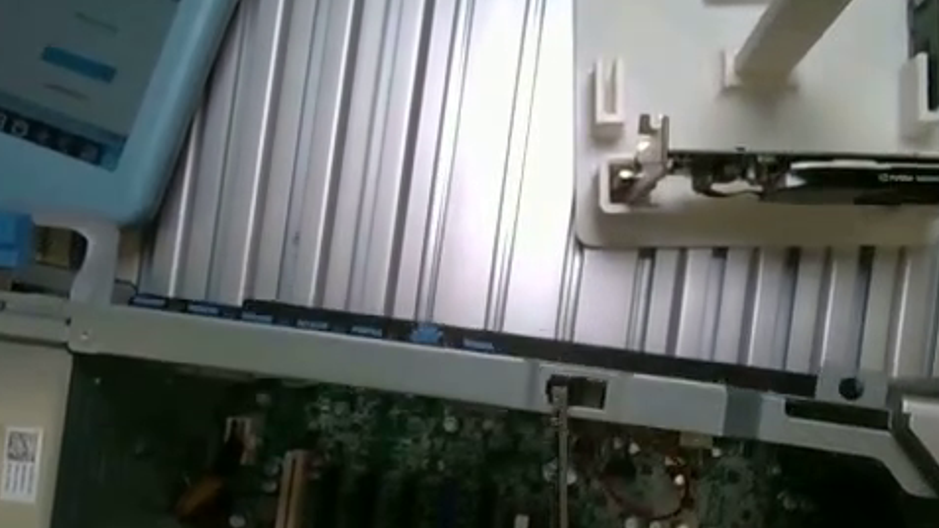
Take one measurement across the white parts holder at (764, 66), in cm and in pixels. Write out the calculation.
Real size ≈ 18.0 cm
Edge pixels: (577, 68), (926, 68)
Apparent size = 926 - 577 = 349 px
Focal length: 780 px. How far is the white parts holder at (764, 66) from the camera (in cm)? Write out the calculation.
Depth = focal length · real size / apparent size = 780 · 18.0 / 349 = 40.2 cm
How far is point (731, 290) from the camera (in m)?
0.427
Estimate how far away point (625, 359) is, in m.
0.414
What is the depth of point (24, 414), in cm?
26.5
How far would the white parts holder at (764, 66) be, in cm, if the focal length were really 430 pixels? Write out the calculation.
Depth = focal length · real size / apparent size = 430 · 18.0 / 349 = 22.2 cm
